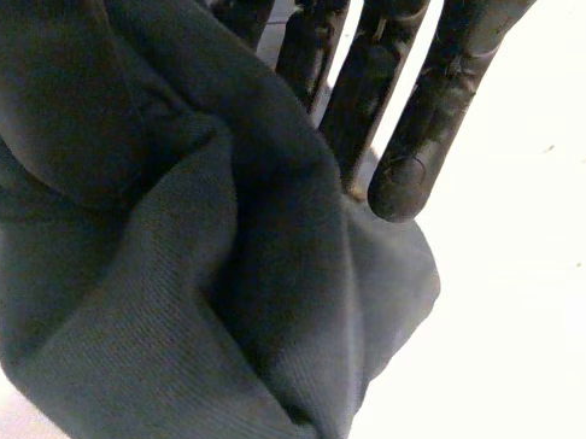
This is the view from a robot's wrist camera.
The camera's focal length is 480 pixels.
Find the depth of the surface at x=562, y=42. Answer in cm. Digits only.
55.6
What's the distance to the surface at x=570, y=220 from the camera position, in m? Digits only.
0.554
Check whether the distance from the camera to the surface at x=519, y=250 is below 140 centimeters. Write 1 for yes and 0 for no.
1
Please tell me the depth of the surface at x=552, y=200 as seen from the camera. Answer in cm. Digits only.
56.3
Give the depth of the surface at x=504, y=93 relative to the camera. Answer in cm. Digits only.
58.8
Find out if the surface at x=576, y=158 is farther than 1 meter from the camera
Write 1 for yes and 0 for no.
0
